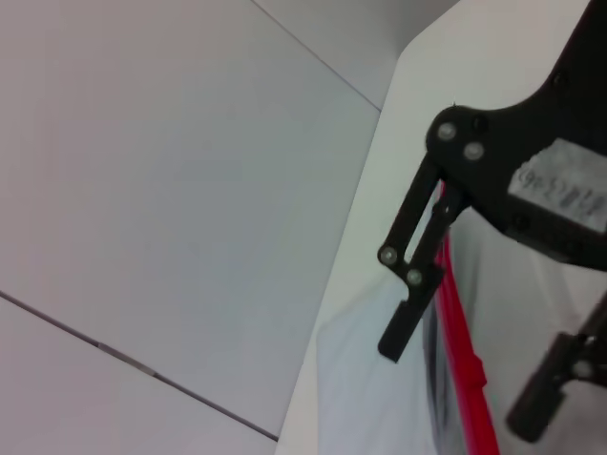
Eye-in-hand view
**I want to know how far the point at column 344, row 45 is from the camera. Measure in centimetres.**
Close to 68.1 centimetres.

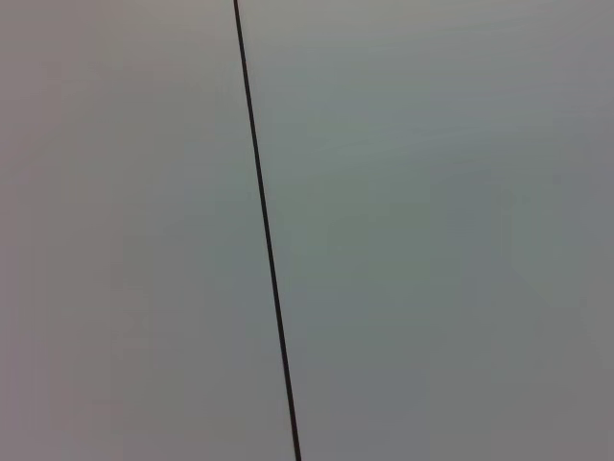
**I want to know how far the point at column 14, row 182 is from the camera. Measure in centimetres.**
Close to 46.6 centimetres.

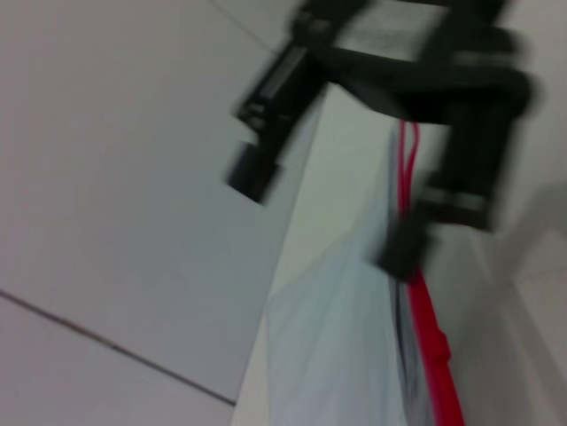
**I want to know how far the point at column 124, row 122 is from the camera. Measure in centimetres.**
Close to 48.9 centimetres.

